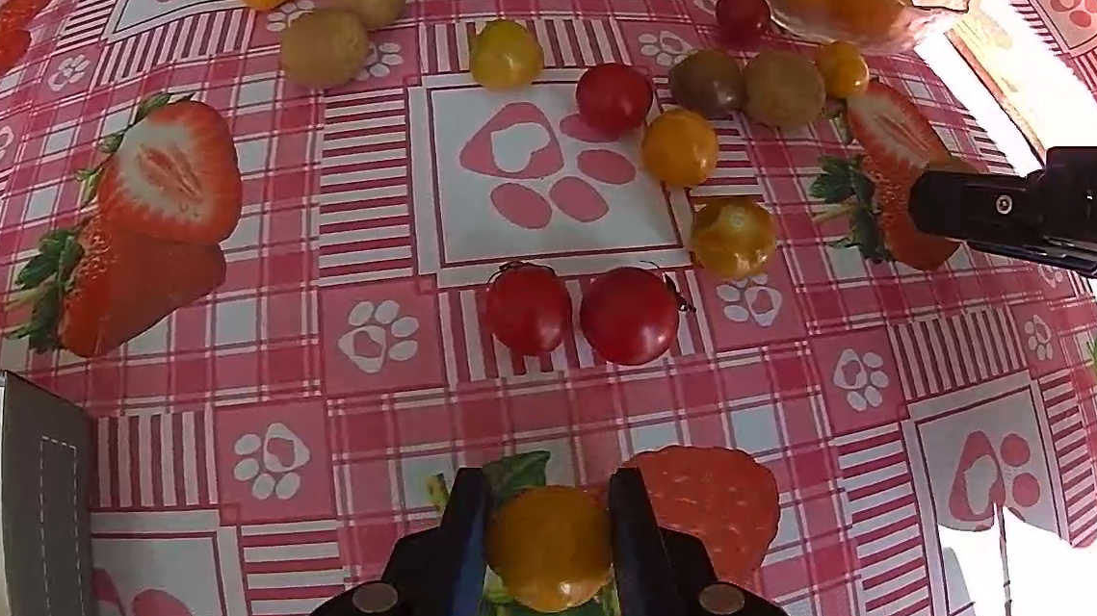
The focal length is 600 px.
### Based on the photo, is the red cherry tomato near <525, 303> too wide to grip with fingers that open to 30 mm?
No.

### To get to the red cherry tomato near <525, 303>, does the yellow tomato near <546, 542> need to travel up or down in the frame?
Up.

